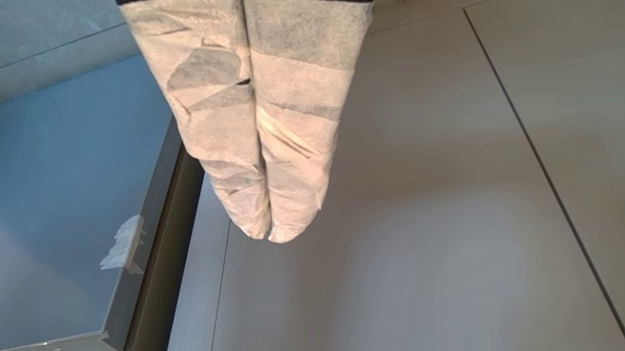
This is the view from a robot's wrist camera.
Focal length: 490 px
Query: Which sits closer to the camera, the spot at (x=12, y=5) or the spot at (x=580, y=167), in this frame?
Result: spot at (x=580, y=167)
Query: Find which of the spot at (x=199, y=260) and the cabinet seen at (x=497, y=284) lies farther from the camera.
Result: spot at (x=199, y=260)
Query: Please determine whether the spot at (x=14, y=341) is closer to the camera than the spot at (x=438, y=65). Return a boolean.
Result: True
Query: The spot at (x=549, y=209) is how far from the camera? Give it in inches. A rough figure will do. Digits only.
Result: 23
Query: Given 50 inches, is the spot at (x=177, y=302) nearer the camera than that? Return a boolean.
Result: True
